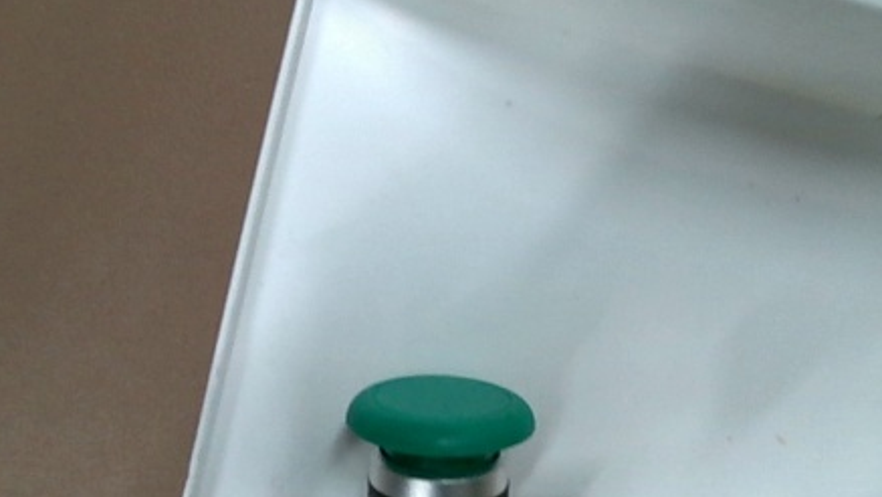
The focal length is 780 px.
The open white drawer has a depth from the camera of 180 millimetres.
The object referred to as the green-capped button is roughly 39 millimetres long.
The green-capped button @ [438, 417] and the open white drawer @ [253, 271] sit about 57 millimetres from each other.
